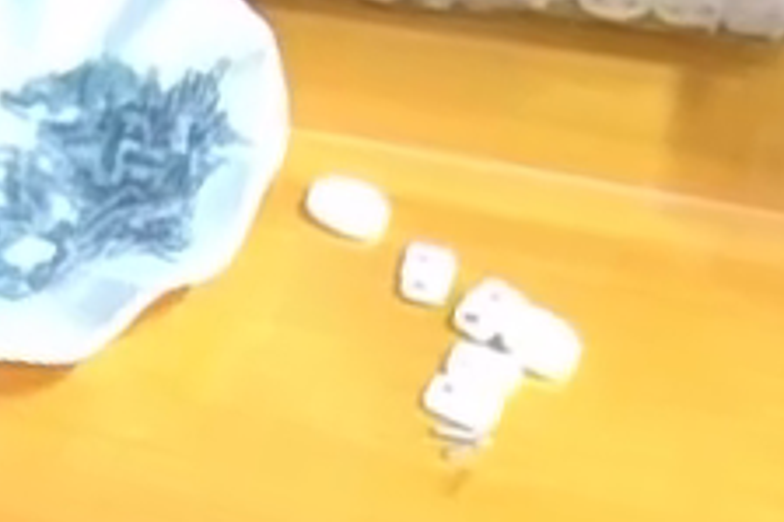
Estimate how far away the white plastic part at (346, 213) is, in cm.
56.5
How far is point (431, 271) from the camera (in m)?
0.55
